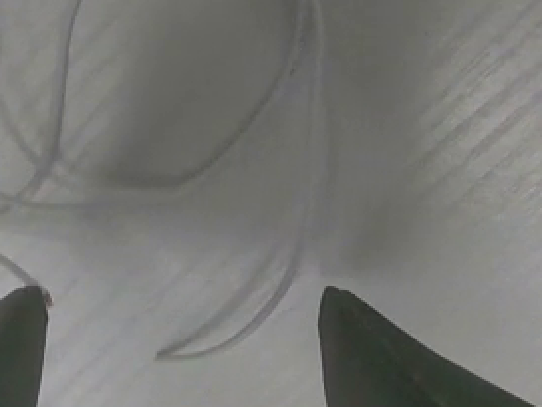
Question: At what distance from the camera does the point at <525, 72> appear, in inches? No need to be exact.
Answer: ~6 inches

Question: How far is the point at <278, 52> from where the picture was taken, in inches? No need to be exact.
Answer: ~6 inches

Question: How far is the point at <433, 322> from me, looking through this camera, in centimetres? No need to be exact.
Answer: ~17 centimetres

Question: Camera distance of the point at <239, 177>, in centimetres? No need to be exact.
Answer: ~16 centimetres

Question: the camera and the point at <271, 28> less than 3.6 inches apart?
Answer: no

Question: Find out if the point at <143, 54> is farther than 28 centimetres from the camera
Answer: no

